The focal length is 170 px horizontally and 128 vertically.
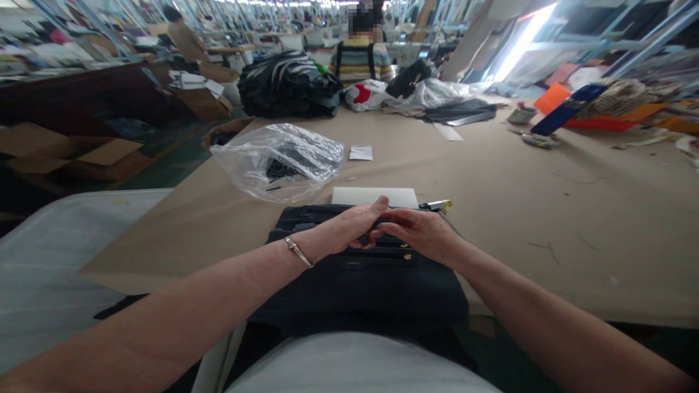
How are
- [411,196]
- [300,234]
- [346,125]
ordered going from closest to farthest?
[300,234]
[411,196]
[346,125]

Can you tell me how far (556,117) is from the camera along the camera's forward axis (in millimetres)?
615

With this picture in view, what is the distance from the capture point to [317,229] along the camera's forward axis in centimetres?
20.6

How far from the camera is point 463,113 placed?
755mm

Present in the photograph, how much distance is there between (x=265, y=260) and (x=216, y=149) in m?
0.34

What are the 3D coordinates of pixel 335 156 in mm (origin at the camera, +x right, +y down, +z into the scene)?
(-43, -160, 489)

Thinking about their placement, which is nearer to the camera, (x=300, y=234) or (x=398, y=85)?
(x=300, y=234)

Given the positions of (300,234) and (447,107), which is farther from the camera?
(447,107)

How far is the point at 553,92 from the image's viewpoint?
0.76m

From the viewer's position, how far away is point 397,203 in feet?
1.31

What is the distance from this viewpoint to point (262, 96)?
695mm

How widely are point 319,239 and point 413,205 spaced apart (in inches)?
10.71

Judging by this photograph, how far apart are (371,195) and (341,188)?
78mm

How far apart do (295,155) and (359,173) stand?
20.0cm

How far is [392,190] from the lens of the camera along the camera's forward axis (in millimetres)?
423

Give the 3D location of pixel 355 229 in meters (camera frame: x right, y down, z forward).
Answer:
(0.005, 0.050, 0.210)

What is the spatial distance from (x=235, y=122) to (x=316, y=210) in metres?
1.21

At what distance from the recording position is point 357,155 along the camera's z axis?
567mm

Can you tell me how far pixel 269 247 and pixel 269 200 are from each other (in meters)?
0.27

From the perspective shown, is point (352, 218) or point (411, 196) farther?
point (411, 196)

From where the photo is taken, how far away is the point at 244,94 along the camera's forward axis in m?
0.70

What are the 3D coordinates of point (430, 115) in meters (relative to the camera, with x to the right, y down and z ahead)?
(0.353, -0.491, 0.760)

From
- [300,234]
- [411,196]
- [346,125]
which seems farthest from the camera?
[346,125]
